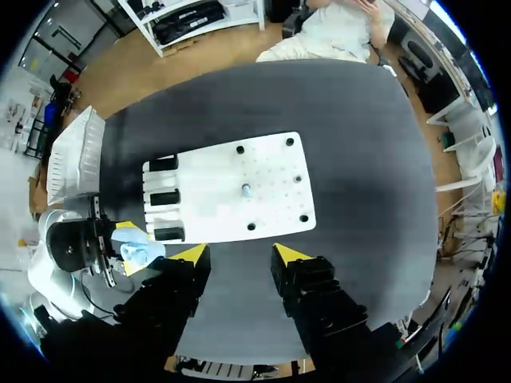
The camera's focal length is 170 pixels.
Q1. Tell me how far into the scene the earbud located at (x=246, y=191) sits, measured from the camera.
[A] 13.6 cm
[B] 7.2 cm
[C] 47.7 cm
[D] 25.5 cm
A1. [D]

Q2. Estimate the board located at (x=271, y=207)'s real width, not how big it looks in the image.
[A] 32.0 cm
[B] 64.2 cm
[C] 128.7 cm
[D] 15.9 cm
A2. [D]

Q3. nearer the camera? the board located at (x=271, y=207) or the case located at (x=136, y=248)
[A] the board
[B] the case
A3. [B]

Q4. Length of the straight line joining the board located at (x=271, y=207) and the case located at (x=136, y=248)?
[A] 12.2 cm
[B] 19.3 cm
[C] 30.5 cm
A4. [B]

